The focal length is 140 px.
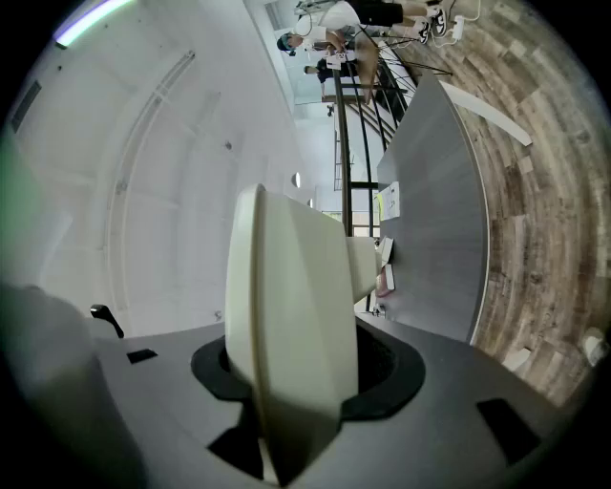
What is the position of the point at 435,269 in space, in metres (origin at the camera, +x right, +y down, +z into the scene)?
(0.442, 0.087, 0.392)

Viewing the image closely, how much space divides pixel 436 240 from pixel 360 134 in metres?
3.47

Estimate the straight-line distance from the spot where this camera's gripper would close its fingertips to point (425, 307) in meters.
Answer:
0.58

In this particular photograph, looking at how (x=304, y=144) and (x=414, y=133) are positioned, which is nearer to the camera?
(x=414, y=133)

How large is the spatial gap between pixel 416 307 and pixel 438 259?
236mm

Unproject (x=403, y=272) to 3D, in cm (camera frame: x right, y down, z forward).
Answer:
(48.7, 14.3, 64.1)

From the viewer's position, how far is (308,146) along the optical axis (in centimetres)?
499.5

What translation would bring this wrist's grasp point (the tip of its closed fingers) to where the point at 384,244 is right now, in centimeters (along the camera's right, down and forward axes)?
(49.2, -5.6, 73.4)

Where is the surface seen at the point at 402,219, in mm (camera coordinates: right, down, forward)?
(501, -133, 670)

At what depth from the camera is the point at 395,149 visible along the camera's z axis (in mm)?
667

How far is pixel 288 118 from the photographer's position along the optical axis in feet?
11.23

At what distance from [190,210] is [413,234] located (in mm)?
3426

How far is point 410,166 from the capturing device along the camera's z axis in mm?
538

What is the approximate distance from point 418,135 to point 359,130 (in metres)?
3.22

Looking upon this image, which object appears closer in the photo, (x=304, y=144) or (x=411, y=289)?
(x=411, y=289)

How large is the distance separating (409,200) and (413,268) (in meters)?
0.33

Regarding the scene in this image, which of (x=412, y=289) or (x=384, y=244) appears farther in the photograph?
(x=384, y=244)

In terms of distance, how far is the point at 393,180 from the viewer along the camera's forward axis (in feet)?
2.47

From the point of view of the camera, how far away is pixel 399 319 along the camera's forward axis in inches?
24.20

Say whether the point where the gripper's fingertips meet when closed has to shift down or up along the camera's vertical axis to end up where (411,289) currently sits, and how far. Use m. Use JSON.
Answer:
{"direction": "down", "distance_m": 0.150}

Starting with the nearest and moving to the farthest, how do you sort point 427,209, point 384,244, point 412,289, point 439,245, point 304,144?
point 439,245, point 427,209, point 412,289, point 384,244, point 304,144

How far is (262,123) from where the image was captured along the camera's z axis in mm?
3482

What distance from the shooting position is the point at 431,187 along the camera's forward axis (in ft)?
1.35

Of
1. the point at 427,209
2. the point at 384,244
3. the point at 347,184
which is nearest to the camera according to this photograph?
the point at 427,209

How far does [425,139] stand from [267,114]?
4581 millimetres

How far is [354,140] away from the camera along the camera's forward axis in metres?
2.72
